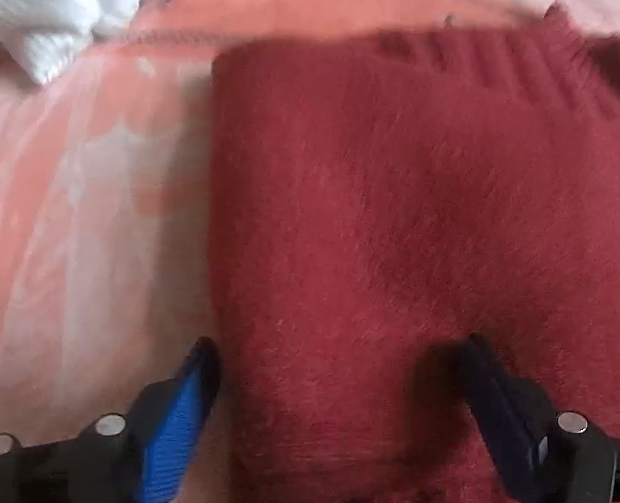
Is pixel (226, 303) nearer the camera than pixel (117, 65) is? True or false? -> True.
how much deeper in the frame is pixel (174, 97) than pixel (550, 261) -> Around 5.8cm, I think.
I'd like to know the distance between pixel (226, 303) and pixel (117, 65). -> They're about 16.8cm apart.
Checking: how far is pixel (220, 220) from my camera right now? -> I'd estimate 12.7cm.
